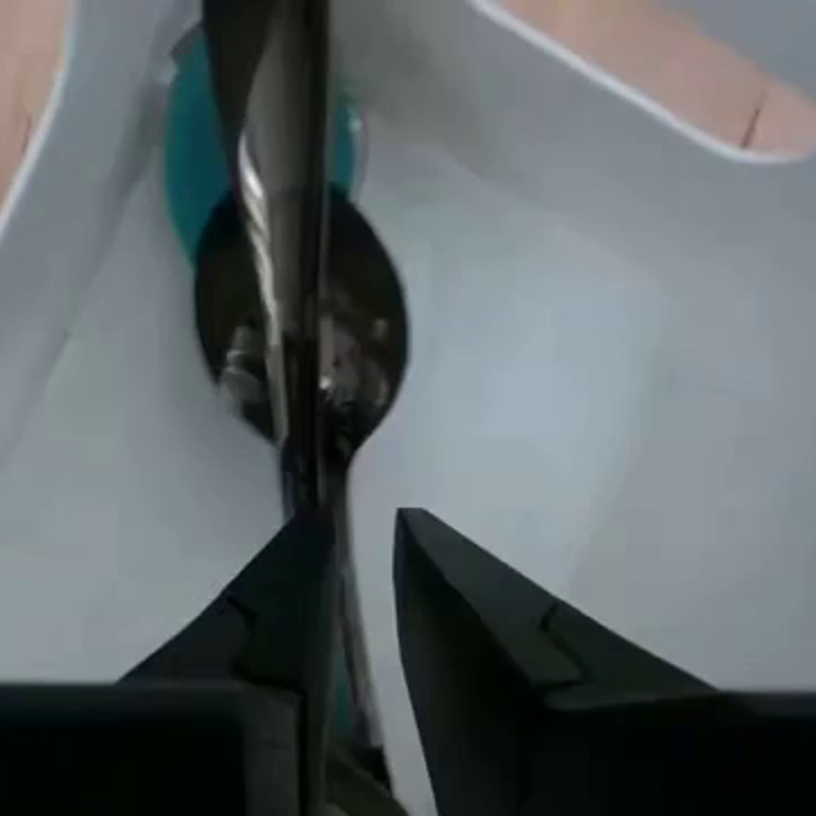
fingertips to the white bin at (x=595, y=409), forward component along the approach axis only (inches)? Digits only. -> 2.4
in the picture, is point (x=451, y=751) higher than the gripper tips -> no
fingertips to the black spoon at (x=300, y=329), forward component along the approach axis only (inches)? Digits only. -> 0.3
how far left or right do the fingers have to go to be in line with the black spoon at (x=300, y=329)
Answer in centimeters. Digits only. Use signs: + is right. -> -1.1
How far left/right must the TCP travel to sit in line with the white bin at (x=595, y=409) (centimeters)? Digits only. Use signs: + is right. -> 5.6
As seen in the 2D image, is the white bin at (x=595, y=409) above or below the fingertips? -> above
